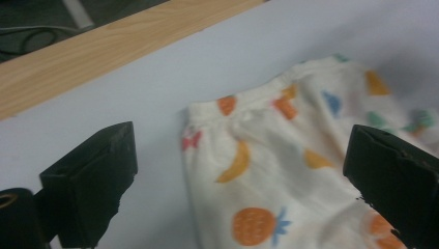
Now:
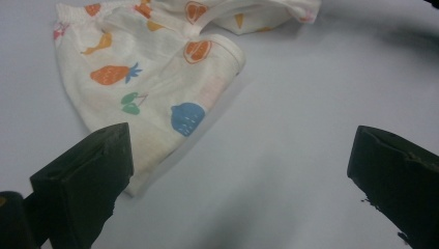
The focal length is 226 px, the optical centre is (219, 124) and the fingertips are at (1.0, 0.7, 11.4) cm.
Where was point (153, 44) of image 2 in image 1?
[308, 184]
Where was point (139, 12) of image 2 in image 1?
[280, 114]
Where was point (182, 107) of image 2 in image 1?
out of view
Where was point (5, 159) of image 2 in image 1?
out of view
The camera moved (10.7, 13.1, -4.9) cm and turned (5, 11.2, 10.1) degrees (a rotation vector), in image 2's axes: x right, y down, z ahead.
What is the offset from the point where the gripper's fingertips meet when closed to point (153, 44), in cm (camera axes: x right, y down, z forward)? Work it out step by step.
Same point in image 1: (308, 184)
Lens distortion: small
With the camera's turn undone = (308, 184) rotated by (-5, -11.2, -10.1) degrees = (272, 189)
Shift in y = 189 - 44 = 145 px
Pixels from centre = 189 - 124 = 65 px
Depth = (focal length · move down - pixels from centre · move ahead) / shift = (226 · 13.1 - 65 · (-4.9)) / 145 = (2960.6 - (-318.5)) / 145 = 3279.1 / 145 = 22.6 cm
Right of the camera = (x - centre x) · depth / focal length = (153 - 219) · 22.6 / 226 = -6.6 cm
Down from the camera = (y - centre y) · depth / focal length = (44 - 124) · 22.6 / 226 = -8.0 cm
Offset = (right, down, depth) - fingertips = (-6.6, -8.0, 22.6) - (1.0, 0.7, 11.4) = (-7.6, -8.7, 11.2) cm
Between the fingers? no
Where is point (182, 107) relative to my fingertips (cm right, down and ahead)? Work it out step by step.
Same point in image 1: out of view, so can't triangulate
Depth by eye ≈ 17.5 cm
Right of the camera = (x - centre x) · depth / focal length = (182 - 219) · 17.5 / 226 = -2.9 cm
Down from the camera = (y - centre y) · depth / focal length = (107 - 124) · 17.5 / 226 = -1.3 cm
Offset = (right, down, depth) - fingertips = (-2.9, -1.3, 17.5) - (1.0, 0.7, 11.4) = (-3.9, -2.0, 6.1) cm
Between the fingers? no
